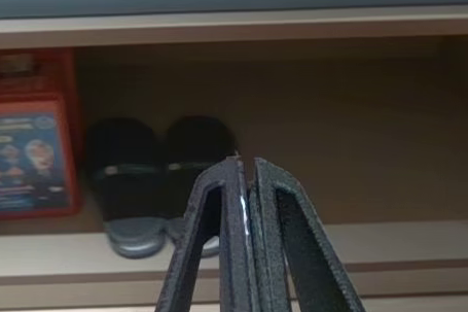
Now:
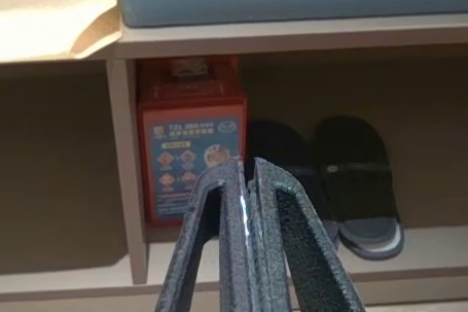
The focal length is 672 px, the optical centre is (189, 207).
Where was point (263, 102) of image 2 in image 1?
[122, 101]
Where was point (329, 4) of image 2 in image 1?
[88, 1]
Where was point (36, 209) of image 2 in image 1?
out of view
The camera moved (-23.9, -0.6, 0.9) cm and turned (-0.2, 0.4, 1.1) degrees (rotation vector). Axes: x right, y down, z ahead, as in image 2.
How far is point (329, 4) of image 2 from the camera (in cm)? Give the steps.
Same point in image 1: (88, 1)
Lens distortion: small
Without the rotation = (88, 1) rotated by (0.2, -0.4, -1.1) degrees = (79, 0)
Shift in x = 79 − 329 = -250 px
Pixels from centre = 79 − 189 = -110 px
Depth = (focal length × move right − pixels from centre × move ahead) / shift = (672 × (-23.9) − (-110) × 0.9) / (-250) = (-16060.8 − (-99)) / (-250) = -15961.8 / (-250) = 63.8 cm
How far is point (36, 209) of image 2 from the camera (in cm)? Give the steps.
Same point in image 1: out of view, so can't triangulate
Depth by eye ≈ 97.3 cm
